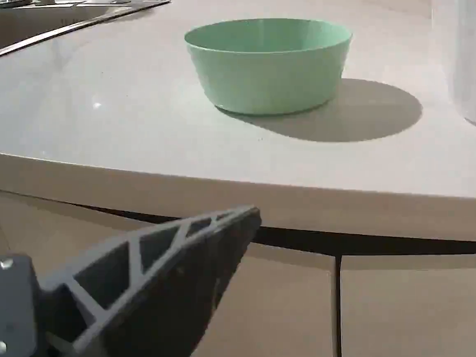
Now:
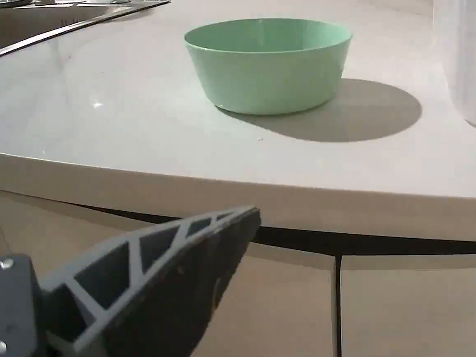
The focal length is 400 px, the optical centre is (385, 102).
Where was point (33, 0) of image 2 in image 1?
[33, 0]
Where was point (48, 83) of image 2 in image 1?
[49, 83]
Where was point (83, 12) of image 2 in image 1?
[83, 12]
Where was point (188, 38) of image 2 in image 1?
[188, 38]
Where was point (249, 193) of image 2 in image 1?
[250, 193]
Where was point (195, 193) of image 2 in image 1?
[196, 193]
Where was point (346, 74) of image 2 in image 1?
[346, 74]
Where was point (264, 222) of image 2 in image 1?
[264, 222]
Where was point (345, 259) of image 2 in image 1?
[345, 259]
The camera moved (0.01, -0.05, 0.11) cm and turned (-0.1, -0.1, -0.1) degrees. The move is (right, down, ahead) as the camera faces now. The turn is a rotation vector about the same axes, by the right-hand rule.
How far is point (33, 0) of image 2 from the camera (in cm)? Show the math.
In image 1: (33, 0)
Lens distortion: too large to triangulate
Estimated depth ≈ 72.9 cm
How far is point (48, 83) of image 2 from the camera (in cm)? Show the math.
In image 1: (49, 83)
Lens distortion: too large to triangulate
Estimated depth ≈ 30.7 cm
